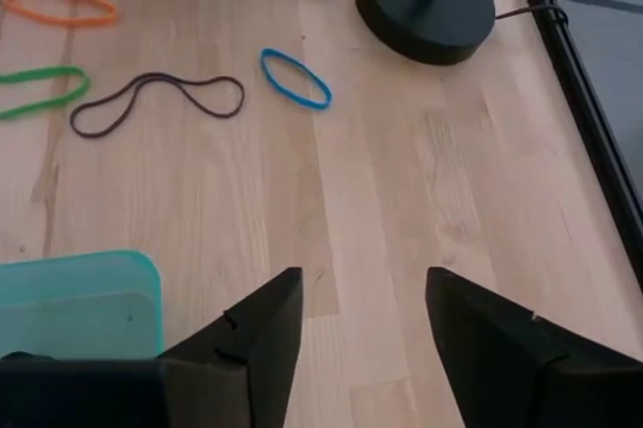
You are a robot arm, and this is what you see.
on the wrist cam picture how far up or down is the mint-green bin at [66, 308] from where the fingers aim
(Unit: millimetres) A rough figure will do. down 79
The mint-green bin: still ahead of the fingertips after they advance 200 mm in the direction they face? no
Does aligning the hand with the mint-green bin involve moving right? no
